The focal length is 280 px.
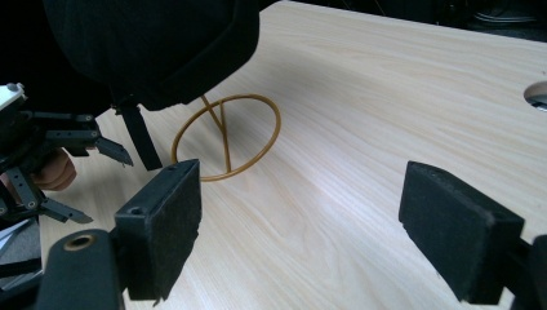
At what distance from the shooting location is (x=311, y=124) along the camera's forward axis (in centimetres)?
34.9

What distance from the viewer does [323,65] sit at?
1.396 feet

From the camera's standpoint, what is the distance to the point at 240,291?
0.244m

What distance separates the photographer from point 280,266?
0.809 ft

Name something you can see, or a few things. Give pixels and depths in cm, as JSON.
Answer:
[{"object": "stand", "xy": [227, 136], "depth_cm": 38.5}, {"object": "cap", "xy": [155, 44], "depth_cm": 20.0}]

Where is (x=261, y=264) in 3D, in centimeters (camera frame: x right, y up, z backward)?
(-1.1, -9.9, -25.4)

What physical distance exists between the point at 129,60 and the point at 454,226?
0.222m

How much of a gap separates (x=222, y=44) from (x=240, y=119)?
0.194 meters

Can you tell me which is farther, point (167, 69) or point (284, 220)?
point (284, 220)

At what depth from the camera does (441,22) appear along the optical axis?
1.241 metres

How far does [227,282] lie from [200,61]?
19.1 cm

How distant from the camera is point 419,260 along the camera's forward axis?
0.710 feet

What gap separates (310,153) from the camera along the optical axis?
0.320 metres

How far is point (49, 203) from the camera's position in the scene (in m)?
0.261

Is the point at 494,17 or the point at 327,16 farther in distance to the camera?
the point at 494,17

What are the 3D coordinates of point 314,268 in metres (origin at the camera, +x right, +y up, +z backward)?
(0.035, -0.096, -0.237)
